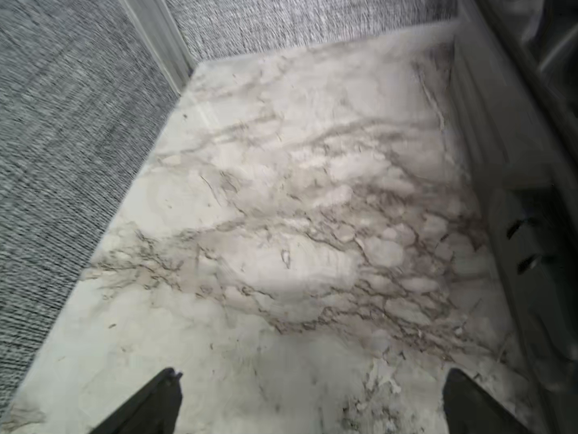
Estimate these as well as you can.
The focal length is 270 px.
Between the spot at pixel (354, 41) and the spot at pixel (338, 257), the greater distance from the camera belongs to the spot at pixel (354, 41).
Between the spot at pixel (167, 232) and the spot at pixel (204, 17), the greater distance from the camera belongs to the spot at pixel (204, 17).
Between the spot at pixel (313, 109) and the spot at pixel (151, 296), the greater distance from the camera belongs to the spot at pixel (313, 109).
